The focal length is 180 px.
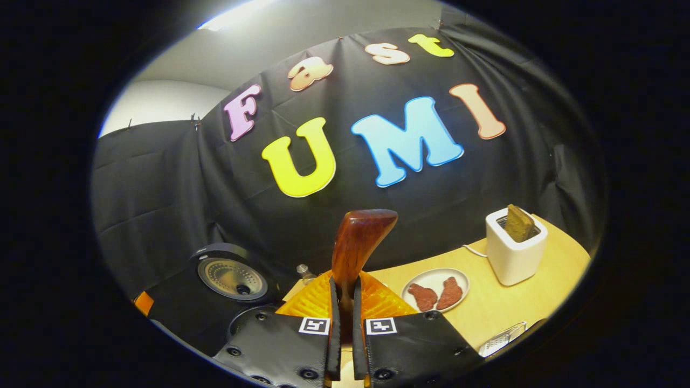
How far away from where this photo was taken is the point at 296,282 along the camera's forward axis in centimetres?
85.7

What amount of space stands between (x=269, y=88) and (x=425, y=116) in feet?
2.616

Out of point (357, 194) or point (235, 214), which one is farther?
point (235, 214)

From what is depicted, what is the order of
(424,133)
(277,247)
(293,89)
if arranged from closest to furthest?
(424,133)
(293,89)
(277,247)

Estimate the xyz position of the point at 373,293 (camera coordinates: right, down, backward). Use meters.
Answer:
(0.017, 0.069, -0.092)

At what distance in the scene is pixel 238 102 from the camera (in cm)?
72.0

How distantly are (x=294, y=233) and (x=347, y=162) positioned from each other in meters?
0.449

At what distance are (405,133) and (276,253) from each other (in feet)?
2.936

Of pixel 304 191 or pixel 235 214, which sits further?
pixel 235 214

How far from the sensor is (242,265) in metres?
0.326

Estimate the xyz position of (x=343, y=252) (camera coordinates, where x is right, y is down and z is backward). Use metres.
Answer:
(-0.002, 0.035, -0.092)

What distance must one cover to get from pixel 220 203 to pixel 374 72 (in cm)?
119.6

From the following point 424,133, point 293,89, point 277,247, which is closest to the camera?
point 424,133

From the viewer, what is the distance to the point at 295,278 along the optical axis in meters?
0.852

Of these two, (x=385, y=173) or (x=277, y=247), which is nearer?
(x=385, y=173)

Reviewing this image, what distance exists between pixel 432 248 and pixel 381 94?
2.486 feet

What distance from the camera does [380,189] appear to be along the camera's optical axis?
64.3cm

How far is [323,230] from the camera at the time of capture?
2.417 ft

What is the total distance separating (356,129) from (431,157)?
0.313 metres

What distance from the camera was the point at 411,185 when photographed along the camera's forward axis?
1.996 ft

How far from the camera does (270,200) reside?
776mm

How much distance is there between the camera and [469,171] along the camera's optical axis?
20.95 inches

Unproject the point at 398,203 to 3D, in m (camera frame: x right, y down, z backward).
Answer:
(0.198, 0.028, -0.634)
